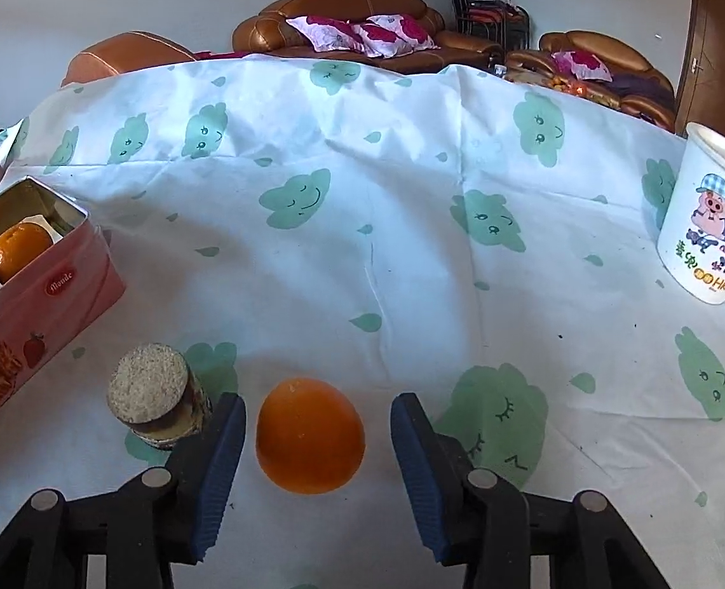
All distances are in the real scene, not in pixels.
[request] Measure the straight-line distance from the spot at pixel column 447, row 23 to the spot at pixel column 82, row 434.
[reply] 174.6 in
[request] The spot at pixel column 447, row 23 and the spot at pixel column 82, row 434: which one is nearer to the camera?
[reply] the spot at pixel column 82, row 434
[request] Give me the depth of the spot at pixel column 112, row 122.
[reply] 12.3 in
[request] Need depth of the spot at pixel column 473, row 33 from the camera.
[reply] 123.5 in
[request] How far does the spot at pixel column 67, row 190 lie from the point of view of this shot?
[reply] 10.5 in
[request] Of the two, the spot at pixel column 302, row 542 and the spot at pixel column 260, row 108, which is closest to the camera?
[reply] the spot at pixel column 302, row 542
